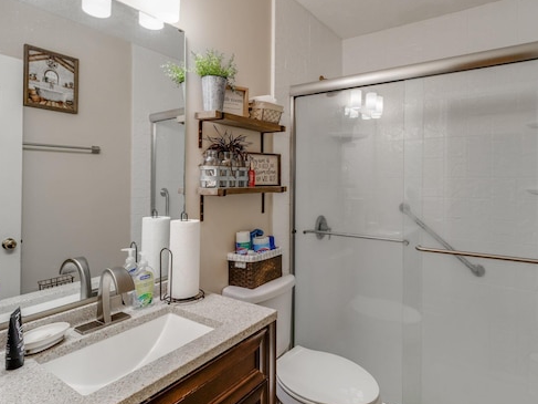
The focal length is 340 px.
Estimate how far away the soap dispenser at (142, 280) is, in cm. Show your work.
Edges: (142, 253), (142, 307)
Real span ≈ 19.5 cm
Span in pixels = 307 − 253 = 54 px
Depth = focal length × real span ÷ span in pixels = 340 × 19.5 ÷ 54 = 122.8 cm
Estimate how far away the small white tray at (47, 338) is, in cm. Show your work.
Edges: (24, 345), (70, 328)
Real span ≈ 13.6 cm
Span in pixels = √((70 − 24)² + (345 − 328)²) = 49 px
Depth = focal length × real span ÷ span in pixels = 340 × 13.6 ÷ 49 = 94.4 cm
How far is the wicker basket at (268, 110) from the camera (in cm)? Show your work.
Edges: (249, 108), (282, 114)
Real span ≈ 16.7 cm
Span in pixels = √((282 − 249)² + (114 − 108)²) = 34 px
Depth = focal length × real span ÷ span in pixels = 340 × 16.7 ÷ 34 = 167.0 cm
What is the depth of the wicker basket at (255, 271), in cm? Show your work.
Edges: (227, 272), (282, 266)
Real span ≈ 27.2 cm
Span in pixels = √((282 − 227)² + (272 − 266)²) = 55 px
Depth = focal length × real span ÷ span in pixels = 340 × 27.2 ÷ 55 = 168.1 cm
